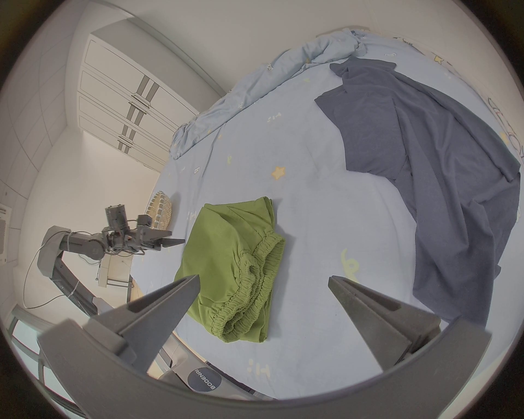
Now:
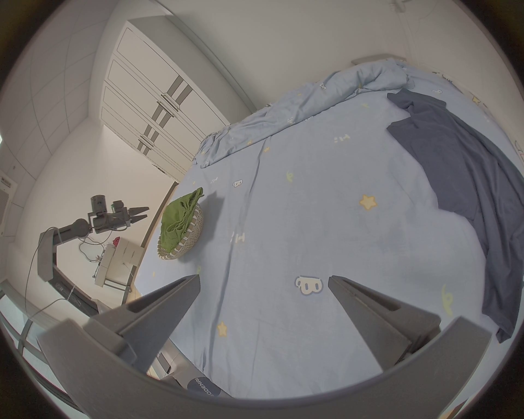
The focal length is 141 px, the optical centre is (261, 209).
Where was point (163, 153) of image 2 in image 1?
[142, 149]
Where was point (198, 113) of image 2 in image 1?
[168, 107]
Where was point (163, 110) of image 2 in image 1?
[136, 109]
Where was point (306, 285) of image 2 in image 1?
hidden
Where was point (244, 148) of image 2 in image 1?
[205, 137]
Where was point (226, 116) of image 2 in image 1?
[195, 105]
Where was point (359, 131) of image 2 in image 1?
[291, 107]
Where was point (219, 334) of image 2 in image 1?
hidden
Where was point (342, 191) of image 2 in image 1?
[261, 165]
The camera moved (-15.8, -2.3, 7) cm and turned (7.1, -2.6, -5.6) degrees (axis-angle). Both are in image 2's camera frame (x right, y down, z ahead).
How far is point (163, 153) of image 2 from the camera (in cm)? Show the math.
Match in image 1: (142, 149)
Lens distortion: too large to triangulate
Estimated depth ≈ 163.9 cm
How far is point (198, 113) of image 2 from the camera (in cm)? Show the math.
Match in image 1: (168, 107)
Lens distortion: too large to triangulate
Estimated depth ≈ 111.1 cm
